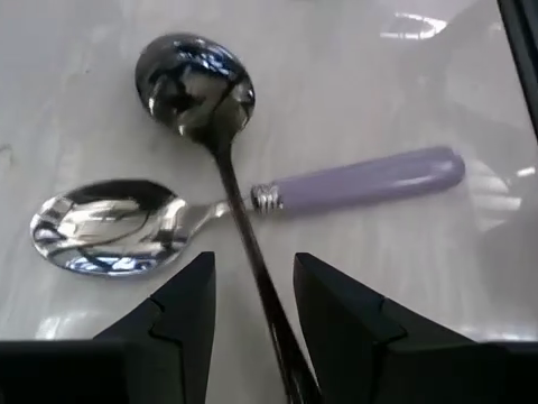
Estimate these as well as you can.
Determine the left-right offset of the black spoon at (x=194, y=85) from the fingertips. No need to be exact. 0.02 m to the left.
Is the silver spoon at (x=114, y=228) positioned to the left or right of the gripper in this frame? Left.
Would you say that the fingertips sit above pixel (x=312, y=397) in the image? Yes.
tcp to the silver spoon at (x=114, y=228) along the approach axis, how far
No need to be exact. About 0.01 m.
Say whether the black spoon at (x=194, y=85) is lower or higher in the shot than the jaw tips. Higher.
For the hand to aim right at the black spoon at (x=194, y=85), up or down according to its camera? Up.
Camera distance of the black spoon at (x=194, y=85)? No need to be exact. About 0.14 m.
